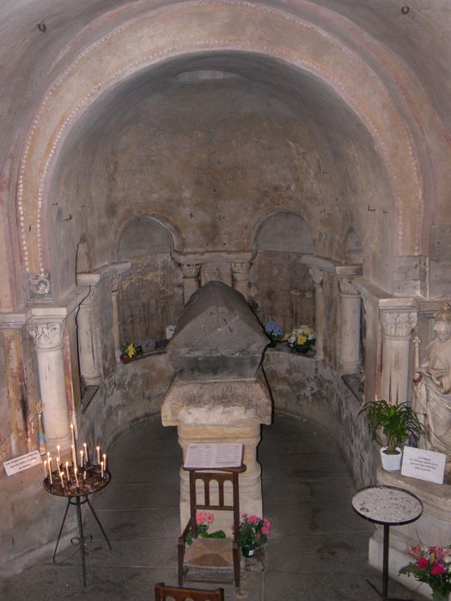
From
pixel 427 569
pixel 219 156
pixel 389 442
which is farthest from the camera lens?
pixel 219 156

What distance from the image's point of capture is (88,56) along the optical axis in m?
6.33

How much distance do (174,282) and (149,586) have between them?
5.96 m

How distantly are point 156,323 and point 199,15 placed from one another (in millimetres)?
5924

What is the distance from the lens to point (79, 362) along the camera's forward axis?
9.20 meters

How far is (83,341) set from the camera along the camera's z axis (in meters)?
9.12

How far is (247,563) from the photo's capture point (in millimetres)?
6512

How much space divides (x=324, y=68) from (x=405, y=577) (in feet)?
17.2

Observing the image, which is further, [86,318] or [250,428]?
[86,318]

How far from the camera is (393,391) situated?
695cm

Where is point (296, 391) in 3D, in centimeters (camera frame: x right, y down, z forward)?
(123, 157, 1062)

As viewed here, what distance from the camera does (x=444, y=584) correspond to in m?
5.08

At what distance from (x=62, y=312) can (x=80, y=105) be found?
218cm

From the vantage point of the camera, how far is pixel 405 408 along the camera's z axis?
257 inches

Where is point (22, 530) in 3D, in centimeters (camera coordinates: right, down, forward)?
(-218, 247, 662)

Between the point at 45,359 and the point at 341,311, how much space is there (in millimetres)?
4462

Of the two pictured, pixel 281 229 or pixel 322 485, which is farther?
pixel 281 229

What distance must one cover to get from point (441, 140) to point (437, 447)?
10.3 ft

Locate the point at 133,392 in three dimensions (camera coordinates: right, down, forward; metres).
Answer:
(-1.56, 1.56, 10.45)

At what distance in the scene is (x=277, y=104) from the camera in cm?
905

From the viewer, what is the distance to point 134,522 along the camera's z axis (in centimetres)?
746

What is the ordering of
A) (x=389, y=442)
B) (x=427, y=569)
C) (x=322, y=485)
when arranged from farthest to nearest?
(x=322, y=485)
(x=389, y=442)
(x=427, y=569)

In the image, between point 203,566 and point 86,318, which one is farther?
point 86,318
